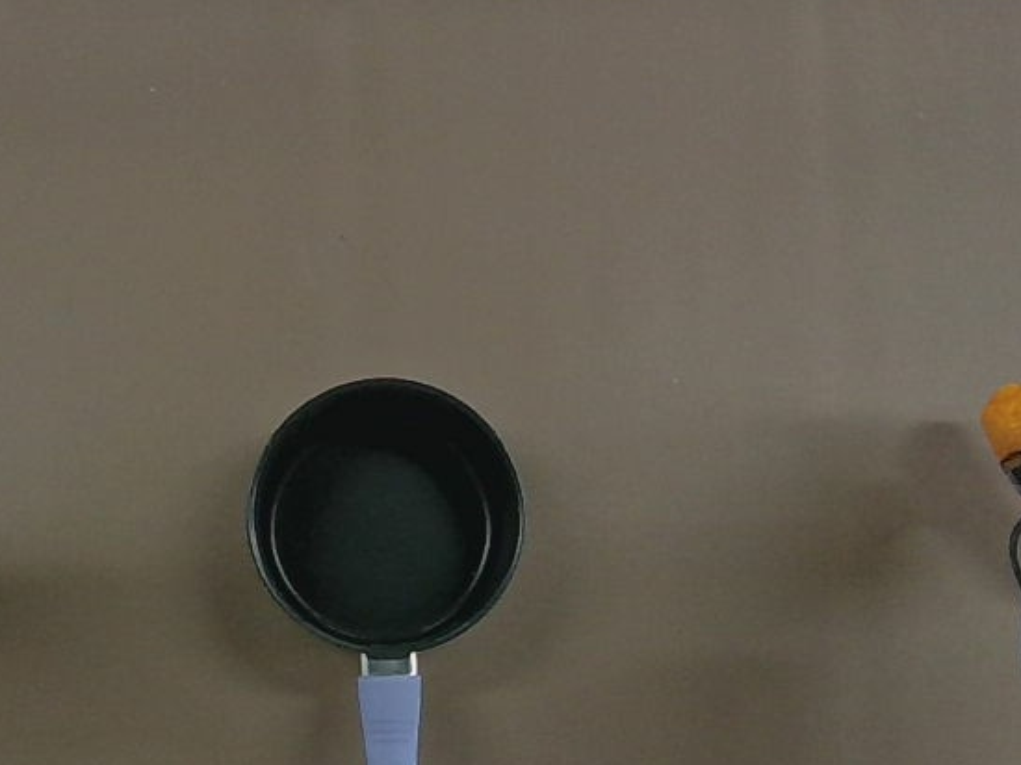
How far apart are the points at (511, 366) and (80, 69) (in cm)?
37.9
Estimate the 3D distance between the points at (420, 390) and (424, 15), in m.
0.291
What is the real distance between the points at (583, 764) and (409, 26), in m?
0.538
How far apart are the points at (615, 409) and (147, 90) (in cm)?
40.7
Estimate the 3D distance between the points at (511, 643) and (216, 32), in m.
0.487
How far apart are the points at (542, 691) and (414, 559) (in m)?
0.124
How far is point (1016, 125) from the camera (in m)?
0.925
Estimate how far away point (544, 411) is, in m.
0.888
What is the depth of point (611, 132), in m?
0.921
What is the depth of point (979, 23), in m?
0.929
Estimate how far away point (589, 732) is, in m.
0.858
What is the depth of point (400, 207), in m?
0.904
